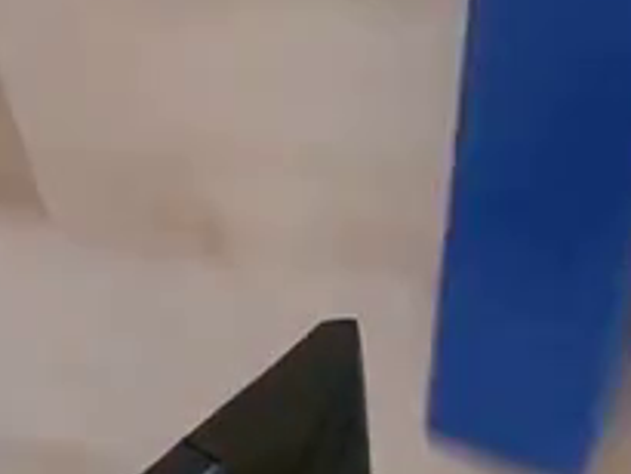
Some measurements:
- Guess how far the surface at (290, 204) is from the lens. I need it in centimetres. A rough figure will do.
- roughly 16 cm
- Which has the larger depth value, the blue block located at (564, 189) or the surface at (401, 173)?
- the surface at (401, 173)
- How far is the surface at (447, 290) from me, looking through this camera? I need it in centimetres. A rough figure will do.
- roughly 13 cm
